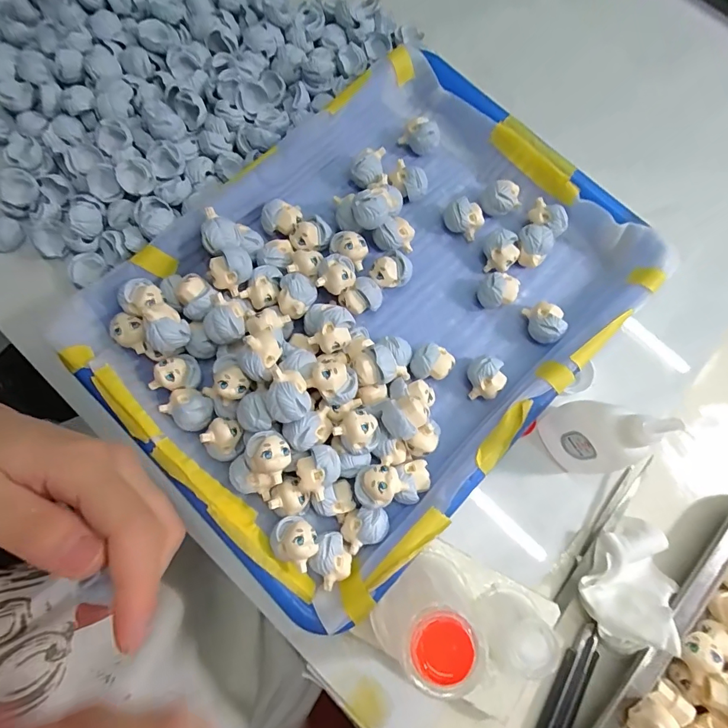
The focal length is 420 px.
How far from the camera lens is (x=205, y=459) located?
0.253m

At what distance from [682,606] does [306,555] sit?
8.72 inches

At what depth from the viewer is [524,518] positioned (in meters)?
0.273

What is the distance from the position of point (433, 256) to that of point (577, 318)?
0.351 ft

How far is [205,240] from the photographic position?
10.30 inches

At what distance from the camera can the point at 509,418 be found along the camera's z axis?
253 mm

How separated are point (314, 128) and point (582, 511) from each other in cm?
30.8

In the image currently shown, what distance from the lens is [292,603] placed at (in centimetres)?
23.0

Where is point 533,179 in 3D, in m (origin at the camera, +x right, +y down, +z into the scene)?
(0.123, -0.134, 0.308)

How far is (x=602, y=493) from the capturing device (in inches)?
10.83

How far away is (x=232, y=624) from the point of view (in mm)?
331

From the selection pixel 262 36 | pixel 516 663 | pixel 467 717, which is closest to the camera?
pixel 516 663

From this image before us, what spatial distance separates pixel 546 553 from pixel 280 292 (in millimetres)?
235

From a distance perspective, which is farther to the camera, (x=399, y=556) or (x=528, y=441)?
(x=528, y=441)

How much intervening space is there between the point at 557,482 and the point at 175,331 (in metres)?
0.255

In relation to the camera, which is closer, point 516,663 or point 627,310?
point 516,663

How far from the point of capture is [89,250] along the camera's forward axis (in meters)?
0.285

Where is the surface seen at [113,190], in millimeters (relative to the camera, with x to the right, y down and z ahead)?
(-169, -117, 285)

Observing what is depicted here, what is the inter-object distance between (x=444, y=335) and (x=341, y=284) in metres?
0.079

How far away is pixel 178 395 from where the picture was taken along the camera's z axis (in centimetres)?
25.7

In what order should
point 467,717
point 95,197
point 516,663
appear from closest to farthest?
point 516,663 → point 467,717 → point 95,197

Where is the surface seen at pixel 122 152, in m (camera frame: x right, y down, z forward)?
(-0.166, -0.145, 0.291)

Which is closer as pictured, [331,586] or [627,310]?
[331,586]
